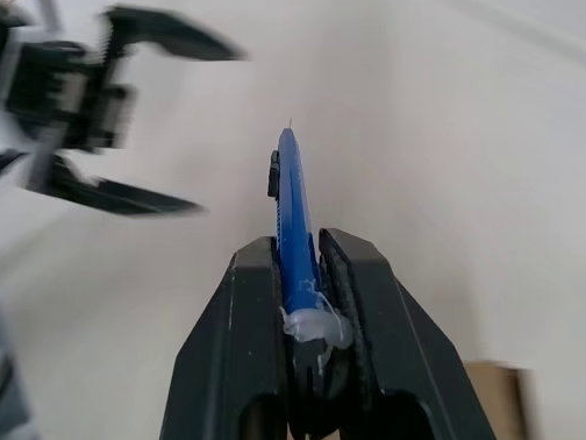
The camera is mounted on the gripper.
[request] How much distance separates the camera from the spot at [268, 299], in inches? Tell me briefly.
[reply] Around 2.7 in.
[request] How much distance separates the camera from the spot at [115, 78], in inches? Tell me briefly.
[reply] Around 8.4 in.
[request] How much distance separates the camera from the spot at [24, 240], in inches? Tell me briefly.
[reply] Around 12.9 in.
[request] How much distance separates the camera from the spot at [179, 369], in inches? Tell me briefly.
[reply] Around 2.4 in.
[request] How much distance separates the camera from the spot at [281, 232], in inches? Tell me briefly.
[reply] Around 3.5 in.
